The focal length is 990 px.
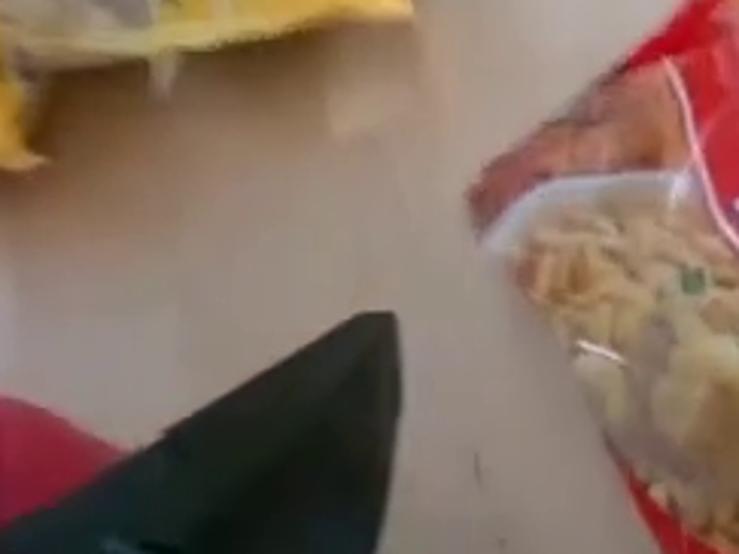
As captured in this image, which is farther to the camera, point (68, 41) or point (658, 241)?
point (68, 41)

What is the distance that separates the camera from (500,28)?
24.4 cm

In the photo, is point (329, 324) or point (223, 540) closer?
point (223, 540)

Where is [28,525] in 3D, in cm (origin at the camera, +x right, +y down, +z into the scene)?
(-2.1, 1.5, 6.9)

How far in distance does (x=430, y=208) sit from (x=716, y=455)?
10.9 cm

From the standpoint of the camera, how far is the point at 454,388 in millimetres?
223

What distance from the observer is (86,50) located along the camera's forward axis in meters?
0.26

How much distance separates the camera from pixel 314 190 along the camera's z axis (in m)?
0.25

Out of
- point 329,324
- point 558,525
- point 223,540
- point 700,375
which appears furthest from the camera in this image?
point 329,324

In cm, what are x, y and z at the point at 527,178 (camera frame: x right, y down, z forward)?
(2.9, -1.8, 17.6)

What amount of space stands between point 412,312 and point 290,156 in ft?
0.18

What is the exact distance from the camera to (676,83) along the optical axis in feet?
0.55

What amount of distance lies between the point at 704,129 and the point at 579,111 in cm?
2.5

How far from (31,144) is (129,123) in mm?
30

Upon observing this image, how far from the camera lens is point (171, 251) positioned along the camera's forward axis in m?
0.26

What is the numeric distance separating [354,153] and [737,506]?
0.450ft

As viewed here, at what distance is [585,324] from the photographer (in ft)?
0.52

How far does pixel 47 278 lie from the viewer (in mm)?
277

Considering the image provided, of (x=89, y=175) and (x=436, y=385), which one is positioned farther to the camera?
(x=89, y=175)

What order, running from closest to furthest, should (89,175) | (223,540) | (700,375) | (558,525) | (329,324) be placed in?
(223,540) → (700,375) → (558,525) → (329,324) → (89,175)

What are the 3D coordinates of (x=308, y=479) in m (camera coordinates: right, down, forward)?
(-0.004, 0.015, 0.079)

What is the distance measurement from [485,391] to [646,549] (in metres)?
0.05

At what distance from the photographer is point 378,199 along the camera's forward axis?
0.800 ft
